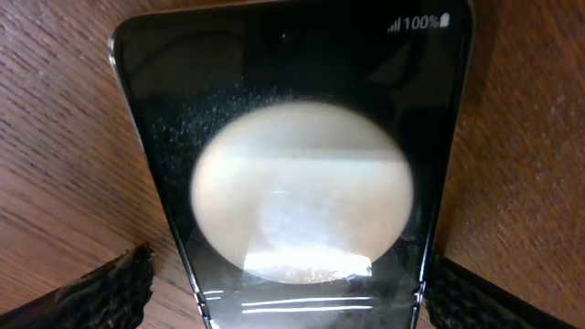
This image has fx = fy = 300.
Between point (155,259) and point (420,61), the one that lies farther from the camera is point (155,259).
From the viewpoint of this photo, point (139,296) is 0.097 m away.
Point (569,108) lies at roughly 0.074 m from the camera.
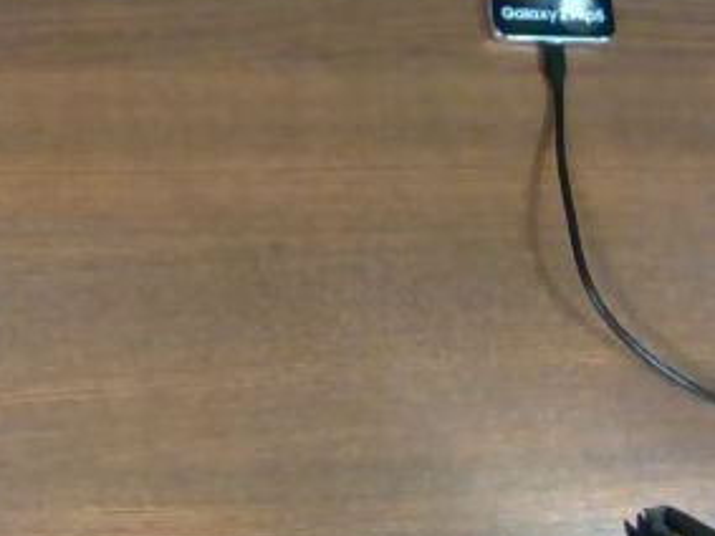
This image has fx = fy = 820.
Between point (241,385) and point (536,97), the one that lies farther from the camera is point (536,97).
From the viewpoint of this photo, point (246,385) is 0.395 m away.
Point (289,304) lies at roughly 0.407 m from the camera.
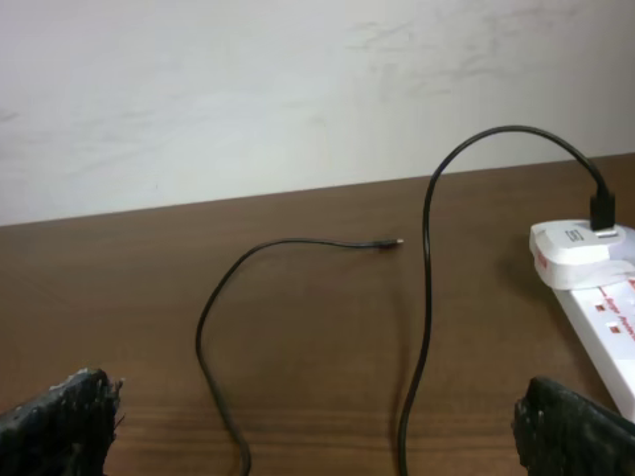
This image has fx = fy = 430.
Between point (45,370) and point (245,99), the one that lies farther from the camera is point (245,99).
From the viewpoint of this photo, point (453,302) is 0.368 m away.
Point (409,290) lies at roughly 0.393 m from the camera.
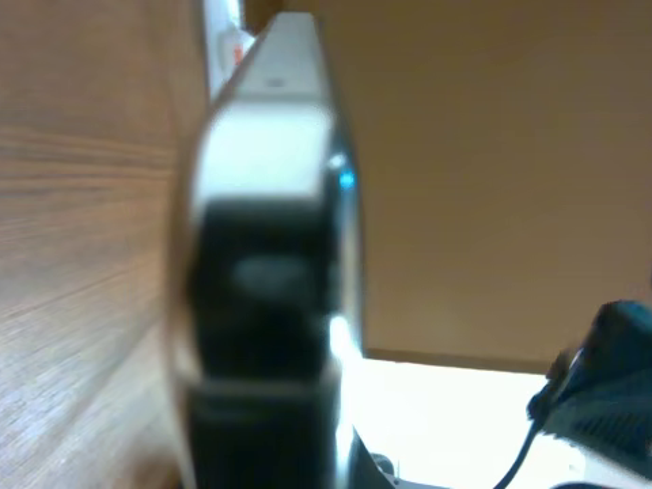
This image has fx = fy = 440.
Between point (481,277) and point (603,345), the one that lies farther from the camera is point (481,277).
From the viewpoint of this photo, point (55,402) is 0.268 m away.
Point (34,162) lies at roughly 0.255 m from the camera.
